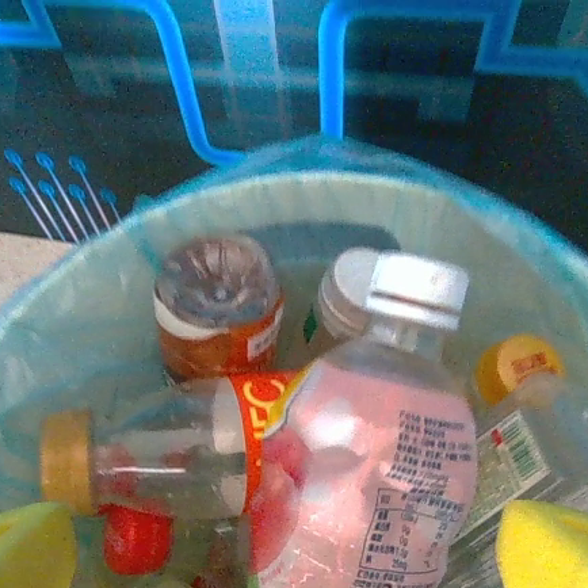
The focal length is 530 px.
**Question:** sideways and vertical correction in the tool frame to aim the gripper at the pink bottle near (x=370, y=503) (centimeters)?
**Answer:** Right: 2.4 cm, down: 3.4 cm

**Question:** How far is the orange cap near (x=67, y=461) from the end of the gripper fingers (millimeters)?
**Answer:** 125 mm

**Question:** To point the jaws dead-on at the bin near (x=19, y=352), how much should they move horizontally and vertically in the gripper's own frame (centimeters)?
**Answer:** Left: 10.3 cm, down: 2.8 cm

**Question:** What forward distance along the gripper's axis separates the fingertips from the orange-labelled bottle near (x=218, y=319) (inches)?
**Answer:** 5.1 in

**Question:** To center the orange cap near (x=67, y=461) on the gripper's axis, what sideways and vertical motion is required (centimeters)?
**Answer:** Left: 7.7 cm, down: 5.4 cm

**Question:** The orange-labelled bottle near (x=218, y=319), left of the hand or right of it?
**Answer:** Left

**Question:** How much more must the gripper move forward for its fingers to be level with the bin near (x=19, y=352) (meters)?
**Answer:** 0.114 m

